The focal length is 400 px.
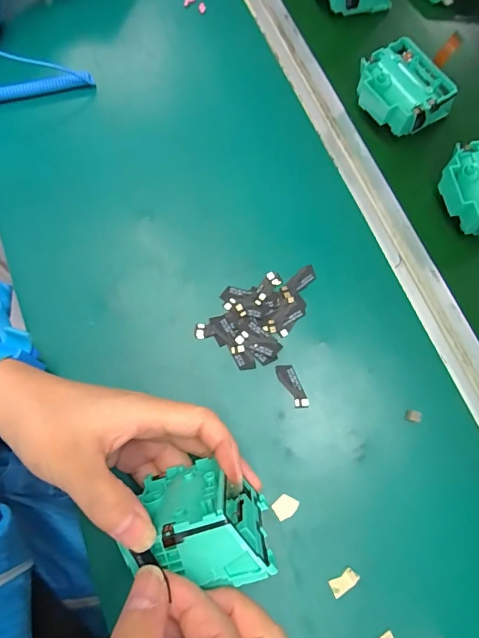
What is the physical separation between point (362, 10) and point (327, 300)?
13.49 inches

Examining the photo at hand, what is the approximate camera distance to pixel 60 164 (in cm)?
42.0

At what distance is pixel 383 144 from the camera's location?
0.400 m

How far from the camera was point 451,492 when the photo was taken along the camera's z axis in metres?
0.297

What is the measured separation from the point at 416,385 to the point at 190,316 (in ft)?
0.620

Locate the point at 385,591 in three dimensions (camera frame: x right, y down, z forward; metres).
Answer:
(0.100, 0.187, 0.276)

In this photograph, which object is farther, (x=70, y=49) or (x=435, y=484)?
(x=70, y=49)

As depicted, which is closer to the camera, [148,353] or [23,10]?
[148,353]

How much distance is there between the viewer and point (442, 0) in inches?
17.88

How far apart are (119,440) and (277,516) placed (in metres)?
0.137

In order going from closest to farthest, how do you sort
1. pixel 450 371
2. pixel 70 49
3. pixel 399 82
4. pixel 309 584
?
pixel 309 584, pixel 450 371, pixel 399 82, pixel 70 49

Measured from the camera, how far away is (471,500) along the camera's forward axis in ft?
0.972

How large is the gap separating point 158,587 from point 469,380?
0.269 m

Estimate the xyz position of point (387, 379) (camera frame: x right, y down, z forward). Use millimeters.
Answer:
(118, 48, 322)

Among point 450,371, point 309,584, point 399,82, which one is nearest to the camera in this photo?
point 309,584

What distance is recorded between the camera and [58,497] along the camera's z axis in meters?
0.333

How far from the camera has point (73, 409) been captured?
0.229 m

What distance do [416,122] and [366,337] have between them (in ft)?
0.692

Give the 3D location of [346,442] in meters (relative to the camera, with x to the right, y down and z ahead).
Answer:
(0.081, 0.094, 0.305)

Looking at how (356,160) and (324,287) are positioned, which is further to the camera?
(356,160)

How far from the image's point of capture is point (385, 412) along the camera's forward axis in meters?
0.314

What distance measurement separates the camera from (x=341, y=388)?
319 millimetres

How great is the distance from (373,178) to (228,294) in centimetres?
17.8
